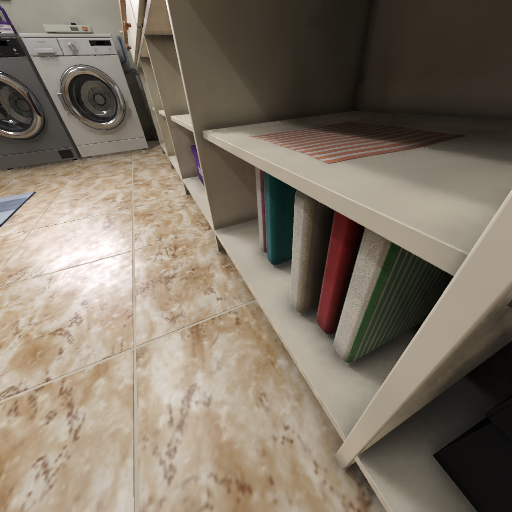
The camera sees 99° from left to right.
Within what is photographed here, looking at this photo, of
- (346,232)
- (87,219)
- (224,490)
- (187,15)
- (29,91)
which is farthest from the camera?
(29,91)

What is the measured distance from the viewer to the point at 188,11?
1.363 feet

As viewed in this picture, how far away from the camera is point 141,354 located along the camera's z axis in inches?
18.33

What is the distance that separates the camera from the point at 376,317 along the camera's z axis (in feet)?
0.893

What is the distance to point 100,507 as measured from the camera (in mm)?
294

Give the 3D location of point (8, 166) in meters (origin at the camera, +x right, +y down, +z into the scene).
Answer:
(-2.133, -0.771, 1.885)

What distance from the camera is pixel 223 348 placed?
0.465 m

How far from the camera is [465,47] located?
0.418 metres

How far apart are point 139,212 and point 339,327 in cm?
103.7

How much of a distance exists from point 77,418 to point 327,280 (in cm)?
48.5

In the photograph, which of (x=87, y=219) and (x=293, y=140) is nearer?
(x=293, y=140)

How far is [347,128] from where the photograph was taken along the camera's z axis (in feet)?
1.400

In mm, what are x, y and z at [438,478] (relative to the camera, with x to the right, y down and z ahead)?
(198, 242, 237)

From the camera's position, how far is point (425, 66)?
48.1 centimetres

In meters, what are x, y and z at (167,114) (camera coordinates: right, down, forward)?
(-0.388, -0.621, 0.959)

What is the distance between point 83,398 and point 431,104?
939 millimetres

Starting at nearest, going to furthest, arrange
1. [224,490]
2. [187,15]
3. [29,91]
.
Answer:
[224,490] < [187,15] < [29,91]

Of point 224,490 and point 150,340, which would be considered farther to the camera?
point 150,340

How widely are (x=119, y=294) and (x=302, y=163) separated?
0.603 m

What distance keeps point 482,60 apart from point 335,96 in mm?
307

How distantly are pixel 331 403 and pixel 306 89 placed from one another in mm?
704

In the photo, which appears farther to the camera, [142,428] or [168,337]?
[168,337]

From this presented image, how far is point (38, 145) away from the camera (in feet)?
6.207
